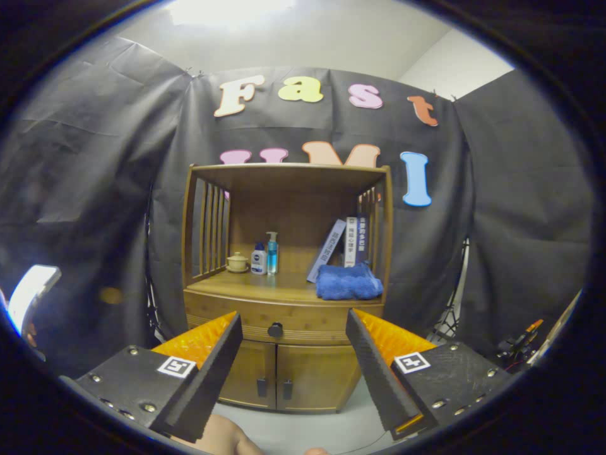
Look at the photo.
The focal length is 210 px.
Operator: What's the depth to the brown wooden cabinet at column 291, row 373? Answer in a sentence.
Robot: In camera coordinates, the brown wooden cabinet at column 291, row 373 has a depth of 18.2 inches.
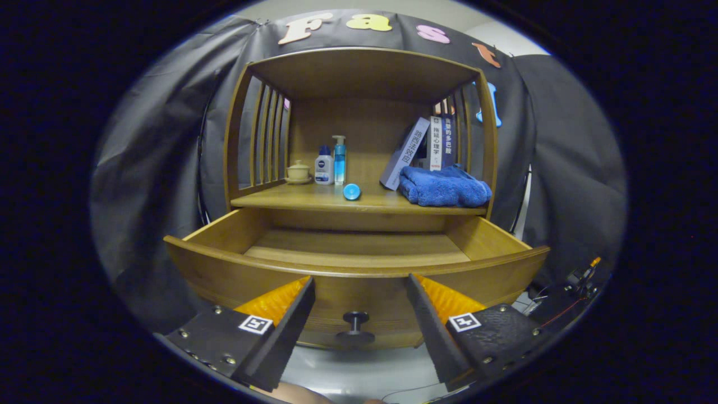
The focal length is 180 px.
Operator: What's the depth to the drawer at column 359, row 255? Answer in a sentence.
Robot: In camera coordinates, the drawer at column 359, row 255 has a depth of 14.6 inches.
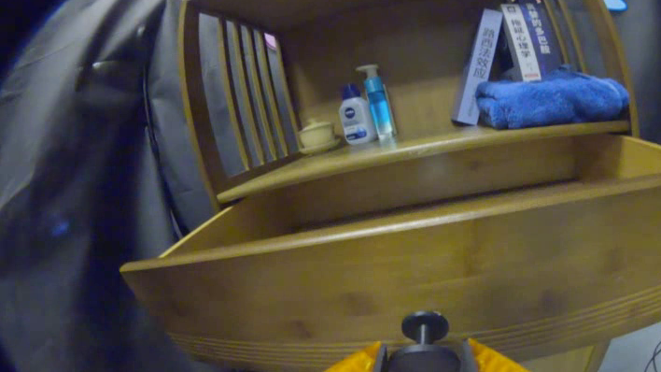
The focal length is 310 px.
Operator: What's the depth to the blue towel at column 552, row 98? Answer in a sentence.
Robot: In camera coordinates, the blue towel at column 552, row 98 has a depth of 9.6 inches.
